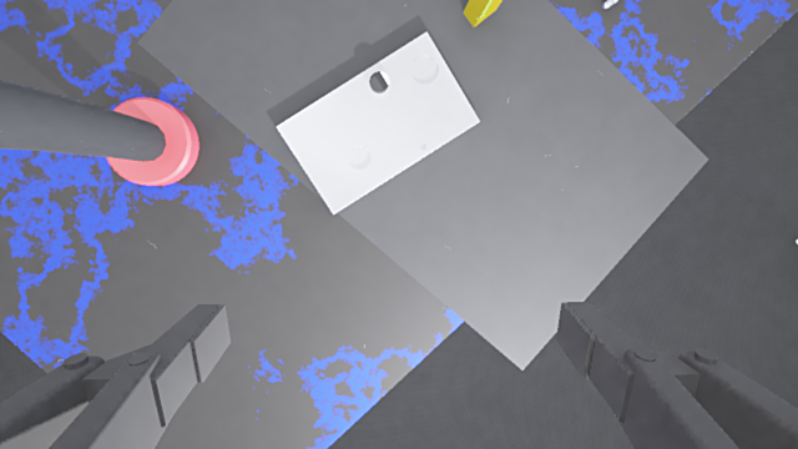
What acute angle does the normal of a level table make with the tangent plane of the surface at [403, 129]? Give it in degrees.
About 90 deg
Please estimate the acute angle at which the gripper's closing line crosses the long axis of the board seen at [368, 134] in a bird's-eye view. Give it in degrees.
About 32 deg
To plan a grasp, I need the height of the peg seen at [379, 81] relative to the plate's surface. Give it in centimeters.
About 0.8cm
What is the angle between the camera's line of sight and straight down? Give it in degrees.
About 6 deg
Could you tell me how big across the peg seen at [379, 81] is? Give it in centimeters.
About 2.1cm
